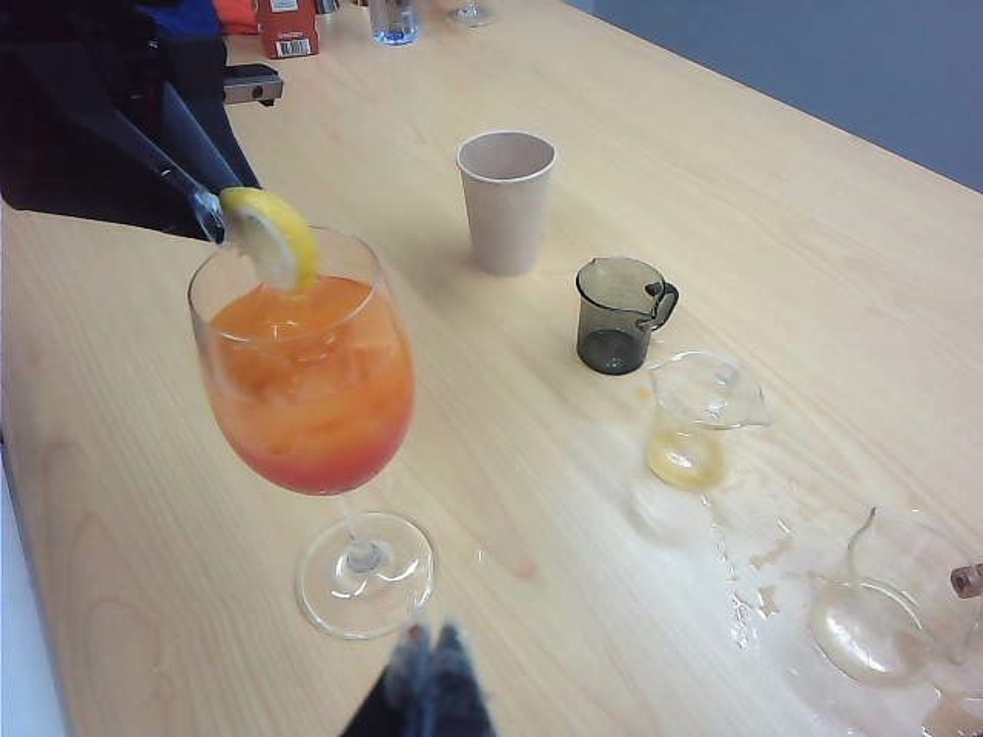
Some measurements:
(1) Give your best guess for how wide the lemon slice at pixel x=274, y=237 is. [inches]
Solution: about 0.9 inches
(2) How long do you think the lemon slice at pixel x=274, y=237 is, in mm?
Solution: about 42 millimeters
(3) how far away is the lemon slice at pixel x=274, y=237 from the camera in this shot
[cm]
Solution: about 24.7 centimeters
